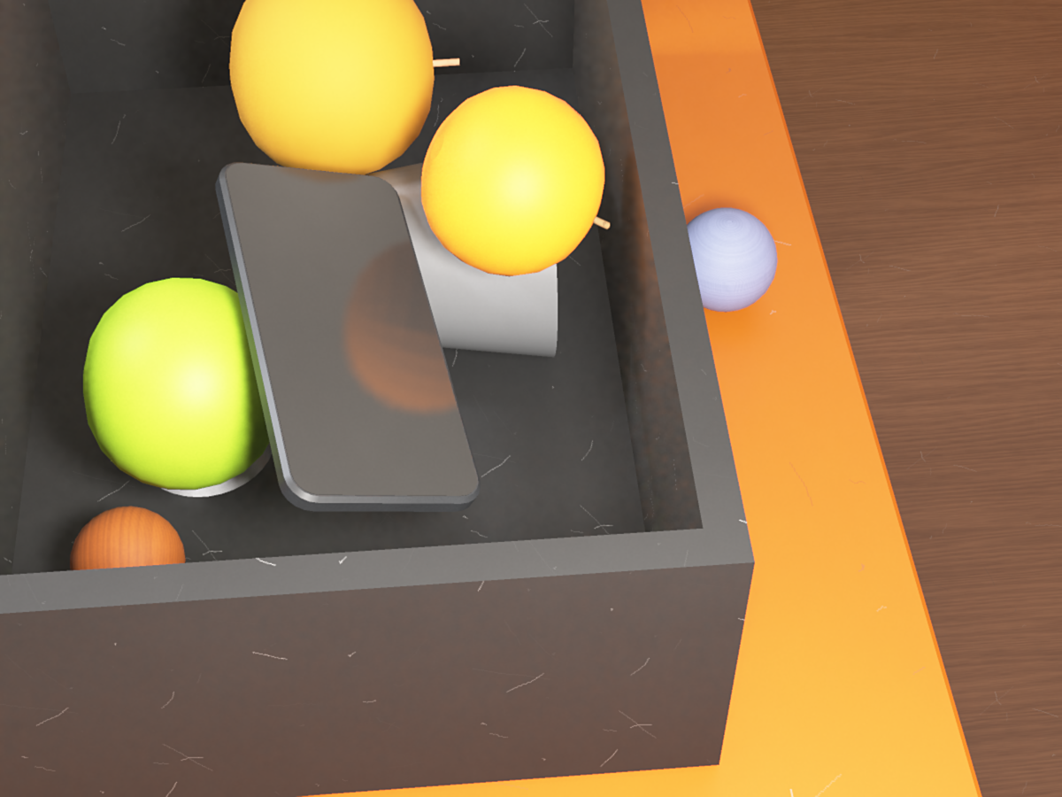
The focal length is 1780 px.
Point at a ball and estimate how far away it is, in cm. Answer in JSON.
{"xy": [731, 258], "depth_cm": 71.3}
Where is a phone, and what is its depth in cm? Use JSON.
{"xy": [343, 343], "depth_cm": 60.7}
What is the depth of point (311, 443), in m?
0.576
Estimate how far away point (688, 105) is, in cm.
83.0
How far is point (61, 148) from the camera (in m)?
0.795
